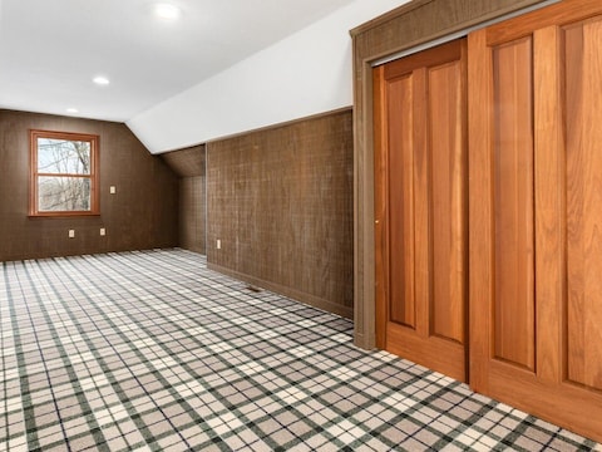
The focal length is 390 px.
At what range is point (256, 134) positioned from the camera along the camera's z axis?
4.38m

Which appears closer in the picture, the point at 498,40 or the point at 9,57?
the point at 498,40

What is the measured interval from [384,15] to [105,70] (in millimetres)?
3051

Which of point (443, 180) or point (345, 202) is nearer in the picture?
point (443, 180)

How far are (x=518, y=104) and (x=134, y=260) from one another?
220 inches

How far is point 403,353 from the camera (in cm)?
249

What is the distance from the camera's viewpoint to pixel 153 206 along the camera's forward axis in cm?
715

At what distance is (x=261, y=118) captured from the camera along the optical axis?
161 inches

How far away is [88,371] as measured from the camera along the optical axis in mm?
2208

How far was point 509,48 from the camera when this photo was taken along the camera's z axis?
6.34 ft

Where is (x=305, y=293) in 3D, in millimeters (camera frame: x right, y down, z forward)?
(34, 641, 3778)

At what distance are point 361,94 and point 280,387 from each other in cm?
182

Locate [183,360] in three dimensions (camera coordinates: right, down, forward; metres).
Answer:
(-0.73, 0.83, 2.39)

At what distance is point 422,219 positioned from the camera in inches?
93.3

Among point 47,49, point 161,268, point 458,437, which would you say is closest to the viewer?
point 458,437

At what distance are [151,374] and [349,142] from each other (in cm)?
229

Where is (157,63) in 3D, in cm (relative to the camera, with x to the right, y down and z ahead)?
(-143, -161, 382)

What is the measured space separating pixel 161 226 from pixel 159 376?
18.0 ft

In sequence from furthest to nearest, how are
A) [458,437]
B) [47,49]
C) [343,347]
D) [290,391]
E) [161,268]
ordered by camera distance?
[161,268]
[47,49]
[343,347]
[290,391]
[458,437]

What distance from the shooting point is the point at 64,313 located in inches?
129

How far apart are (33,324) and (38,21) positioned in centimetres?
232

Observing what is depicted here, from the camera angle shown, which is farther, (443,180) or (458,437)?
(443,180)

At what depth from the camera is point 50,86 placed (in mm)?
4487
